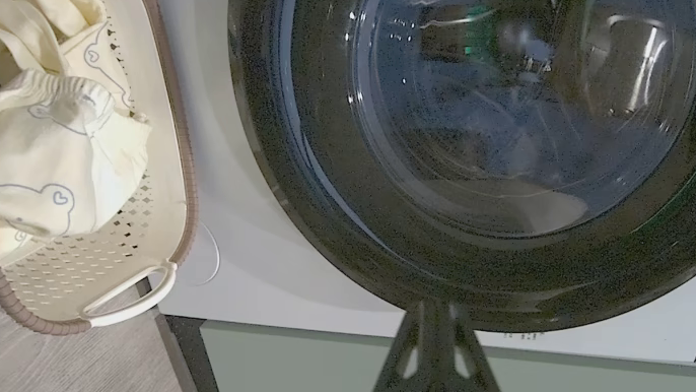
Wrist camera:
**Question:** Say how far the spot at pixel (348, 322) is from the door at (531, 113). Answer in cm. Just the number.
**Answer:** 31.7

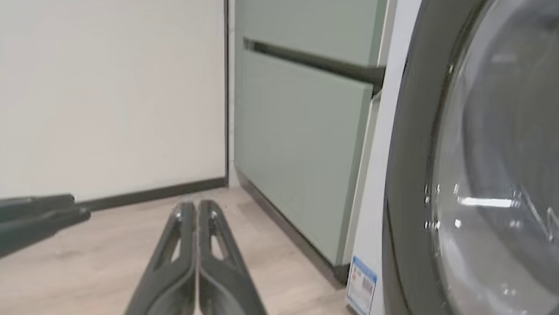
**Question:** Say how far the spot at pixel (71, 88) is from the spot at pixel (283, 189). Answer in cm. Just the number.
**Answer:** 65.4

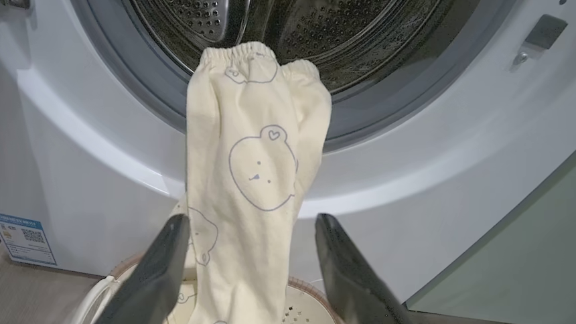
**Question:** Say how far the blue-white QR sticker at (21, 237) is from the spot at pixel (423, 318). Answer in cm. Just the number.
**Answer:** 66.5

